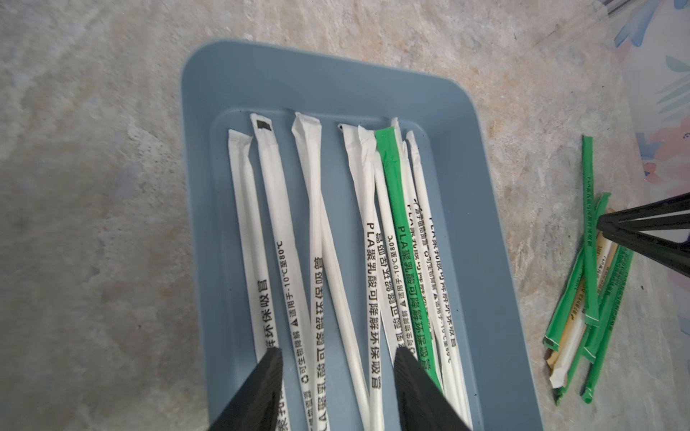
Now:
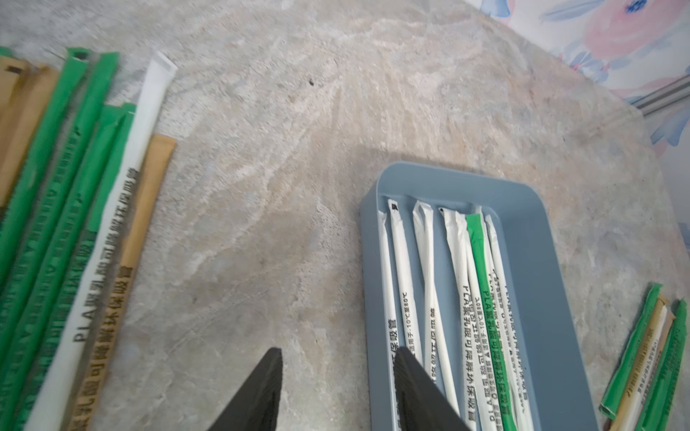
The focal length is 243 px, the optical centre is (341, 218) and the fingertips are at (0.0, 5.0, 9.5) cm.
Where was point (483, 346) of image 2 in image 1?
[398, 294]
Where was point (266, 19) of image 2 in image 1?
out of view
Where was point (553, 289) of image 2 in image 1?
[485, 214]
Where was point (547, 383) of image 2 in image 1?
[481, 323]
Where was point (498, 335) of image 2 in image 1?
[418, 278]
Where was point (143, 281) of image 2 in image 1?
out of view
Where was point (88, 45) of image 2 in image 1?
out of view
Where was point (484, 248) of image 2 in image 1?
[401, 173]
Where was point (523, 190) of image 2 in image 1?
[447, 89]
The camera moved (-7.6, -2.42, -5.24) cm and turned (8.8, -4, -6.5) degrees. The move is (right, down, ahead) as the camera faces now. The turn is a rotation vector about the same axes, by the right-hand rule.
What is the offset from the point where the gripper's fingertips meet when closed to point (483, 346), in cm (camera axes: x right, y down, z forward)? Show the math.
Match in image 1: (398, 294)
Lens distortion: small
Without the rotation = (398, 294) rotated by (-8.8, 4, 6.5) degrees = (409, 347)
Shift in x = 409 − 483 = -74 px
Pixels from centre = 409 − 341 = 68 px
Depth = (focal length × move right − pixels from centre × move ahead) / shift = (243 × (-7.6) − 68 × (-5.24)) / (-74) = (-1846.8 − (-356.32)) / (-74) = -1490.48 / (-74) = 20.1 cm
Right of the camera ≈ 11.9 cm
Down from the camera ≈ 10.0 cm
Offset = (right, down, depth) − fingertips = (11.9, 10.0, 20.1) − (0.0, 5.0, 9.5) = (11.9, 5.0, 10.6) cm
Between the fingers? no
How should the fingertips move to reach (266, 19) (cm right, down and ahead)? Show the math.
Match in image 1: out of view, so can't triangulate
Estimated depth ≈ 21.4 cm
Right of the camera ≈ -6.6 cm
Down from the camera ≈ -16.5 cm
Offset = (right, down, depth) − fingertips = (-6.6, -16.5, 21.4) − (0.0, 5.0, 9.5) = (-6.6, -21.5, 11.9) cm
Between the fingers? no
